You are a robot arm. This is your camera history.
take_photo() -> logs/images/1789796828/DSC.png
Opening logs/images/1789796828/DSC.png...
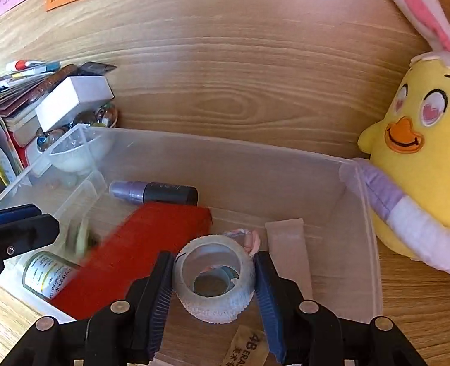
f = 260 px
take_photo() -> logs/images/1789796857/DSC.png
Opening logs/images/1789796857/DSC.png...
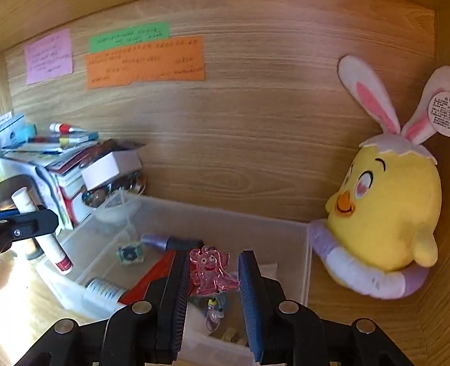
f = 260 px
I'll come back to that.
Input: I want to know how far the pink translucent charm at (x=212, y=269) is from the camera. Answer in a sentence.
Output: The pink translucent charm at (x=212, y=269) sits about 12.9 cm away.
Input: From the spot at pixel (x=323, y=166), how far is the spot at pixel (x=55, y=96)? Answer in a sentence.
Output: I get 48.6 cm.
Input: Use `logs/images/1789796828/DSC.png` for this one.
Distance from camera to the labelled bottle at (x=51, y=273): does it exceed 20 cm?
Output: No.
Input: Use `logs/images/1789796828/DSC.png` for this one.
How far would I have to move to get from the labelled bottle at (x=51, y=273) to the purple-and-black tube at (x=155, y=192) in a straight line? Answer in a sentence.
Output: It's about 11.2 cm.
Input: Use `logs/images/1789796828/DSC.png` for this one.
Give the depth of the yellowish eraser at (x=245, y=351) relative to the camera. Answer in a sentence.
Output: I'd estimate 12.9 cm.
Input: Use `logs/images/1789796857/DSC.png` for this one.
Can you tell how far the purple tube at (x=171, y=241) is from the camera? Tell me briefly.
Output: Close to 31.6 cm.
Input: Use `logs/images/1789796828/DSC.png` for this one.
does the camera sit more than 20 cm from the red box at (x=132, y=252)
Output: No.
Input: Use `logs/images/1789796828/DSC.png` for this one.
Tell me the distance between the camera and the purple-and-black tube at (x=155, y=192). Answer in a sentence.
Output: Its depth is about 21.6 cm.
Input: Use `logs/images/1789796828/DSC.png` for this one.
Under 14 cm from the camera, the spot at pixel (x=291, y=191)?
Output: No.
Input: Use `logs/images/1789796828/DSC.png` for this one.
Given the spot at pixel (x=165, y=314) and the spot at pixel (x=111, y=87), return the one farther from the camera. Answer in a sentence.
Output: I think the spot at pixel (x=111, y=87).
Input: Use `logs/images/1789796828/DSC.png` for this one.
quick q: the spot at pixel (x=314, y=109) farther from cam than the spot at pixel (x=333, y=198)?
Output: Yes.
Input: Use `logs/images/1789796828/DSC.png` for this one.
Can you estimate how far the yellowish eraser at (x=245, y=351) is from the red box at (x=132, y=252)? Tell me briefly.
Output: 9.3 cm
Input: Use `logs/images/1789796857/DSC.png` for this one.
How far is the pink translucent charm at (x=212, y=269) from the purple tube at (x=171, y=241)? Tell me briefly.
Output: approx 19.9 cm
